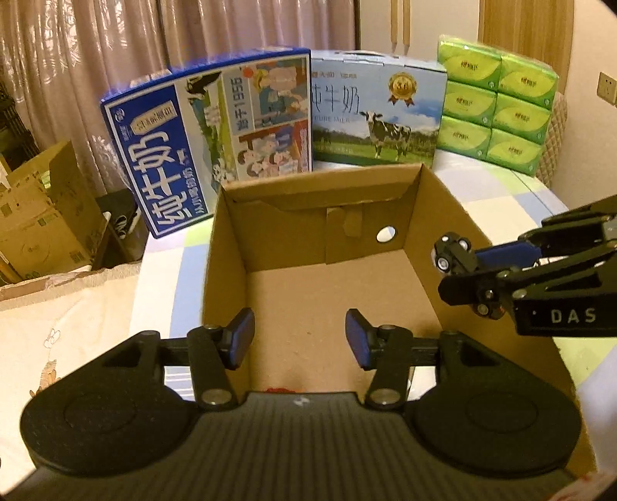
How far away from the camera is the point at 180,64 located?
0.978 m

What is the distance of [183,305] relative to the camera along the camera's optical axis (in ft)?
1.038

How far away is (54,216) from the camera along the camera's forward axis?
65.6cm

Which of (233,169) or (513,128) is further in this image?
(513,128)

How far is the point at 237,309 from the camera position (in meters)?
0.252

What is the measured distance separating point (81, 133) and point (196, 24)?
800 millimetres

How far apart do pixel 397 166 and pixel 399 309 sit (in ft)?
0.502

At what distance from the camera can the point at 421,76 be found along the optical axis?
14.27 inches

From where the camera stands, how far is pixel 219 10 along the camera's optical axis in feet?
3.013

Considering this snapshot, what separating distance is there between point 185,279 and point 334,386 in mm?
222

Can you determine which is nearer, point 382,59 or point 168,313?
point 168,313

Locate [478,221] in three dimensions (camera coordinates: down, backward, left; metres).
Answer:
(-0.036, -0.395, -0.281)

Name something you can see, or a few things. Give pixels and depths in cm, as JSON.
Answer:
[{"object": "cardboard box", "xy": [444, 216], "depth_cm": 25.2}]

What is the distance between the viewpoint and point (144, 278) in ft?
1.137

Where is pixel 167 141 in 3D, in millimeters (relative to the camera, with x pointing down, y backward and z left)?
(-128, -316, 167)

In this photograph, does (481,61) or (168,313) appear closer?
(168,313)

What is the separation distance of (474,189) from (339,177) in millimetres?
340

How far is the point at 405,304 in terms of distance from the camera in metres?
0.303
